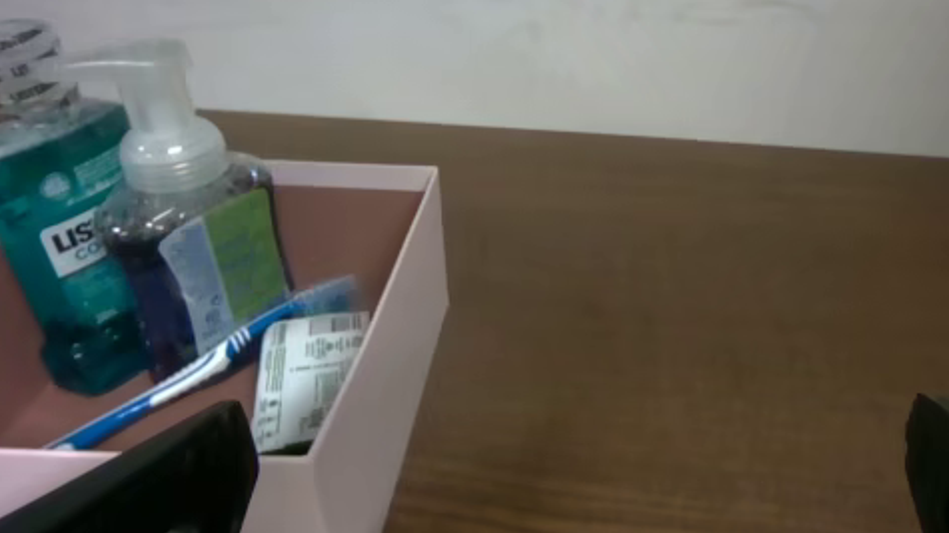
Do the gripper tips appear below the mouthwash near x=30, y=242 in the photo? Yes.
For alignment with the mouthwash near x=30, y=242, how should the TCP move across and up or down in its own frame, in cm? 22.9 cm to the left, 5.9 cm down.
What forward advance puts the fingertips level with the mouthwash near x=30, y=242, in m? About 0.169 m.
